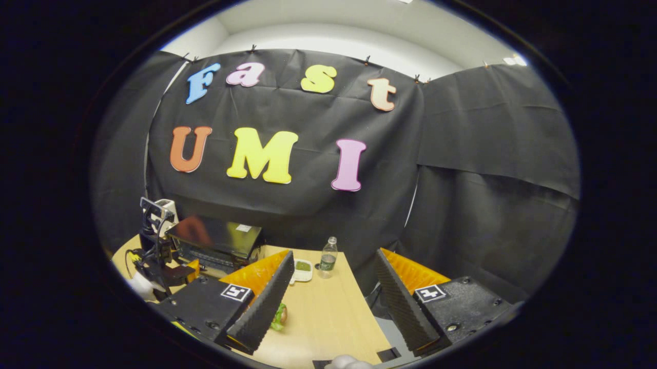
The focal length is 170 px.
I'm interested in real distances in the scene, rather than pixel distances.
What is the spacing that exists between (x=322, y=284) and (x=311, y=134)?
75.6 centimetres

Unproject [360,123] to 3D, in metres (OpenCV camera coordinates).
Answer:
(0.150, -0.372, 0.777)

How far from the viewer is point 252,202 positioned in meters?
0.759

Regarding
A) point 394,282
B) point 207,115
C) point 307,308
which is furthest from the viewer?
point 207,115

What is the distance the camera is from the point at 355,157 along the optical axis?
787 mm

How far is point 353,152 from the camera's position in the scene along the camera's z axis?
0.783 meters

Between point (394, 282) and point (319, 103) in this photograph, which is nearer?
point (394, 282)

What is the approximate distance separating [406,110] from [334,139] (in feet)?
1.575

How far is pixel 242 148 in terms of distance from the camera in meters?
0.721

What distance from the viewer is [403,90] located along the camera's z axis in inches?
30.40

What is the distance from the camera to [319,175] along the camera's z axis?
786 millimetres

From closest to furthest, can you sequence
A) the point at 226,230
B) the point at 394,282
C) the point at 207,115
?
the point at 394,282 < the point at 226,230 < the point at 207,115

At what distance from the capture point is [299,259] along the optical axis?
662mm

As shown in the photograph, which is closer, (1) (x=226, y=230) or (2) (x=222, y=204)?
(1) (x=226, y=230)

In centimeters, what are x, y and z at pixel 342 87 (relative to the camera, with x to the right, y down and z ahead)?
(6.0, -62.3, 74.3)

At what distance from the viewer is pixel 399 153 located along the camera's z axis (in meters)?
0.825

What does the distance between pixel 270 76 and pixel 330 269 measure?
1124 mm

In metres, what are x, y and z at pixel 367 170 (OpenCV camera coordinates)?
(0.184, -0.098, 0.814)

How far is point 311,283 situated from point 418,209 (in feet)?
2.196

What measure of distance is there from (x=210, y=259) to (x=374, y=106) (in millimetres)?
1130

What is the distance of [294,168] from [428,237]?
0.763 metres

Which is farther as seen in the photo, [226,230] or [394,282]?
[226,230]

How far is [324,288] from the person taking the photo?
20.17 inches
